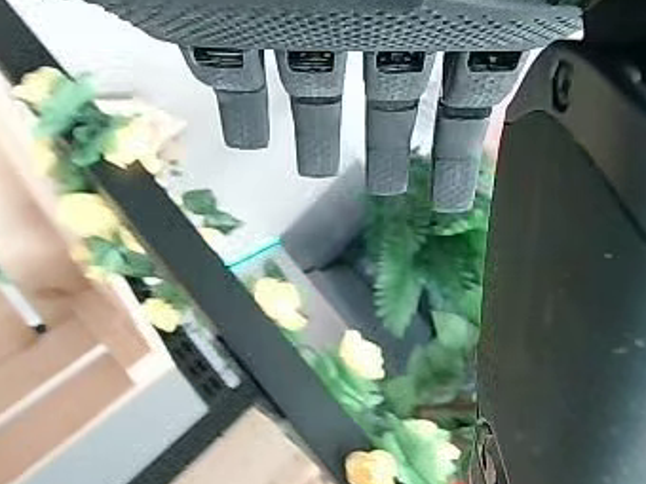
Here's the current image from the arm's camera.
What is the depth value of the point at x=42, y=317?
In camera coordinates, the point at x=42, y=317 has a depth of 24.4 in.

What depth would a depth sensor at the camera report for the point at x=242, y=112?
The distance from the camera to the point at x=242, y=112 is 6.7 in.

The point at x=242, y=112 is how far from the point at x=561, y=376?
A straight line from the point at x=561, y=376 to the point at x=242, y=112 would be 4.9 in long.

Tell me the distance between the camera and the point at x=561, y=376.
The distance between the lens and the point at x=561, y=376 is 2.9 in.

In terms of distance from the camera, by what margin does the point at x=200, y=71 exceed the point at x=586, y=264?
The point at x=200, y=71 is farther from the camera than the point at x=586, y=264 by 2.3 in.

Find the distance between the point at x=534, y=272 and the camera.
In this image, the depth of the point at x=534, y=272 is roughly 3.0 in.

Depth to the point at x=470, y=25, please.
The estimated depth of the point at x=470, y=25 from the camera is 3.4 in.

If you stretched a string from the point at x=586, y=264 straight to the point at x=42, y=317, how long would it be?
Straight-line distance, the point at x=586, y=264 to the point at x=42, y=317: 25.5 in.

